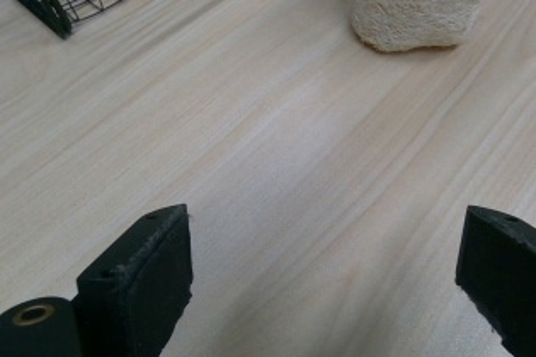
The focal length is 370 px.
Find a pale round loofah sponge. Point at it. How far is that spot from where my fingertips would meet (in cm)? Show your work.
Where the fingertips would meet: pixel (324, 228), depth ~ 11.4 cm
Pale round loofah sponge: pixel (397, 24), depth ~ 16.2 cm
Forward = object depth - fingertip depth = 16.2 - 11.4 = 4.8 cm
Right of the fingertips ~ 3.7 cm
Down from the fingertips ~ -8.7 cm
Straight-line distance = sqrt(forward**2 + right**2 + down**2) = sqrt(4.8**2 + 3.7**2 + (-8.7)**2) = 10.6 cm
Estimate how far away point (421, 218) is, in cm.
14.3
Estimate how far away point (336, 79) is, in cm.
17.3
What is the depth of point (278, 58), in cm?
17.8
